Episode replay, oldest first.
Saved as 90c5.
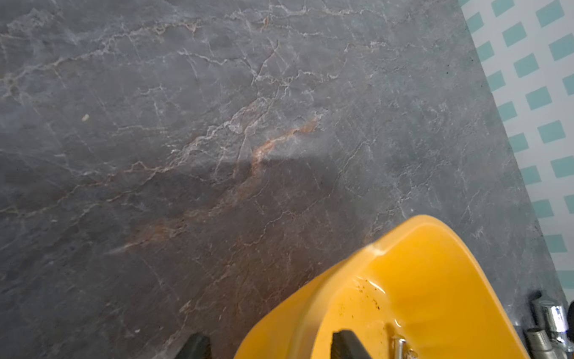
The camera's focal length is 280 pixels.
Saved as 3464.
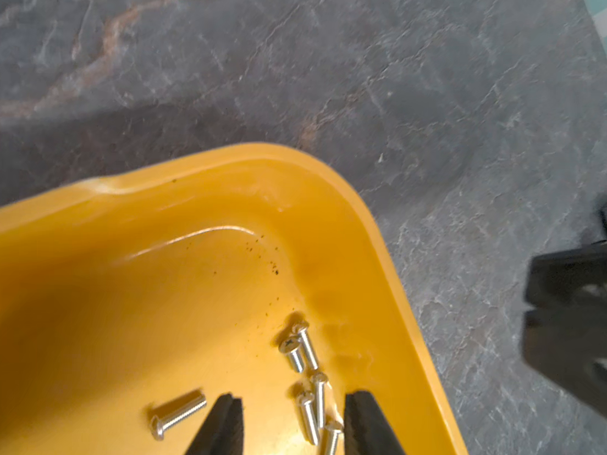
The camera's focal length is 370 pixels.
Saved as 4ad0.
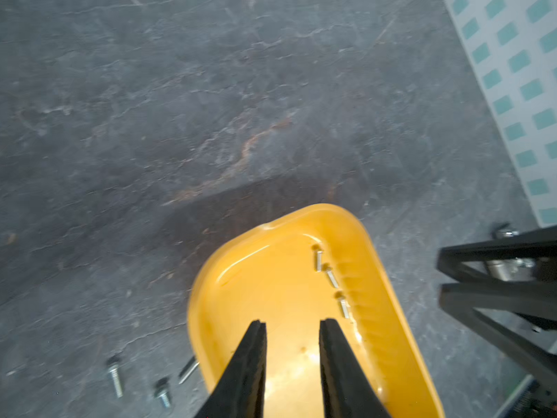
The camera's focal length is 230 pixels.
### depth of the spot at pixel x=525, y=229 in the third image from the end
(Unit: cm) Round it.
From the lens, the spot at pixel x=525, y=229 in the third image from the end is about 46 cm away.

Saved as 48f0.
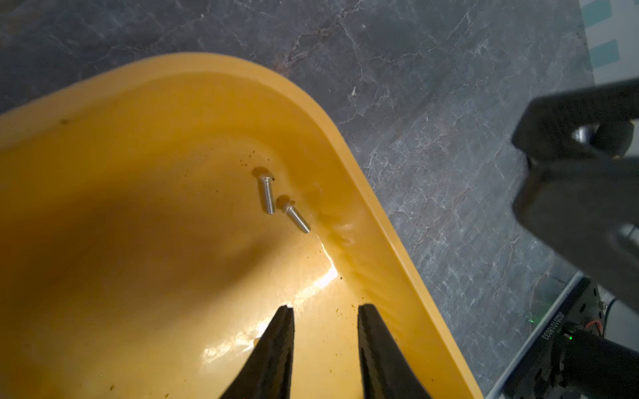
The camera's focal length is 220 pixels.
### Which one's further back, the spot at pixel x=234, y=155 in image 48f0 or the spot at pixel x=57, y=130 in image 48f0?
Ranking the spot at pixel x=234, y=155 in image 48f0 and the spot at pixel x=57, y=130 in image 48f0 by depth, the farther comes out as the spot at pixel x=234, y=155 in image 48f0.

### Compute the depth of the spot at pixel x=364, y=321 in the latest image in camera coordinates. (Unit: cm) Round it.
The spot at pixel x=364, y=321 in the latest image sits 8 cm from the camera.

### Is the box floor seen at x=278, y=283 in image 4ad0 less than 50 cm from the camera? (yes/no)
yes

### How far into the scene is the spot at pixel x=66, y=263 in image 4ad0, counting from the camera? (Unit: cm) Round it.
The camera sees the spot at pixel x=66, y=263 in image 4ad0 at a depth of 20 cm.

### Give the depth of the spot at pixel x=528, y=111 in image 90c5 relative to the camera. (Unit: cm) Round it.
Looking through the camera, the spot at pixel x=528, y=111 in image 90c5 is about 57 cm away.

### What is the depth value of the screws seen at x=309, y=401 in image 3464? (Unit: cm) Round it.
Measured from the camera, the screws seen at x=309, y=401 in image 3464 is 19 cm away.

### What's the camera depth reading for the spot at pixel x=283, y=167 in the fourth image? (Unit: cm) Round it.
The image puts the spot at pixel x=283, y=167 in the fourth image at a depth of 14 cm.

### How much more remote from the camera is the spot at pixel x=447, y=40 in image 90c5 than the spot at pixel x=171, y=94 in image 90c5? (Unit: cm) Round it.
The spot at pixel x=447, y=40 in image 90c5 sits deeper in the scene than the spot at pixel x=171, y=94 in image 90c5, by 31 cm.

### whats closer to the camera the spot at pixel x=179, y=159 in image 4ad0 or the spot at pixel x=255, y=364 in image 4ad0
In the depth comparison of the spot at pixel x=179, y=159 in image 4ad0 and the spot at pixel x=255, y=364 in image 4ad0, the closer one is the spot at pixel x=255, y=364 in image 4ad0.

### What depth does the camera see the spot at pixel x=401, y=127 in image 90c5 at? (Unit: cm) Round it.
In camera coordinates, the spot at pixel x=401, y=127 in image 90c5 has a depth of 33 cm.

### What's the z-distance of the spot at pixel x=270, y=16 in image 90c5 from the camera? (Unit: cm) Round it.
From the lens, the spot at pixel x=270, y=16 in image 90c5 is about 25 cm away.

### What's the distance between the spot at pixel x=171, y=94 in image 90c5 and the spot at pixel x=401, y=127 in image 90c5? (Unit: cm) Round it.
The spot at pixel x=171, y=94 in image 90c5 and the spot at pixel x=401, y=127 in image 90c5 sit about 25 cm from each other.

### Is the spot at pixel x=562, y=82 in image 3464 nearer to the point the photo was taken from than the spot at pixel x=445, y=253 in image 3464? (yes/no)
no

